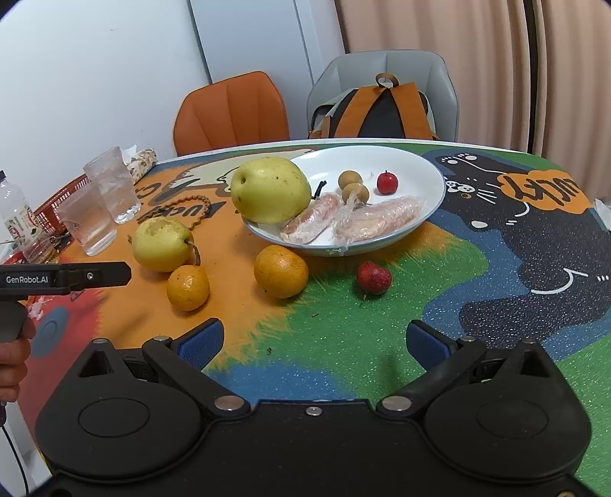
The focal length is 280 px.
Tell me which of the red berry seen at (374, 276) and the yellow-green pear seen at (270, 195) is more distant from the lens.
I'd go with the yellow-green pear.

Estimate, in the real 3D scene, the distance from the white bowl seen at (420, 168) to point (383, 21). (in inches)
Around 53 in, point to point.

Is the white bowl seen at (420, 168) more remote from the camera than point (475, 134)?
no

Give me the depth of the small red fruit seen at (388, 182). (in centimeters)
30 cm.

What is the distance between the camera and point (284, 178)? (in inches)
About 9 in.

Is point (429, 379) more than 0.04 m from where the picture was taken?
yes

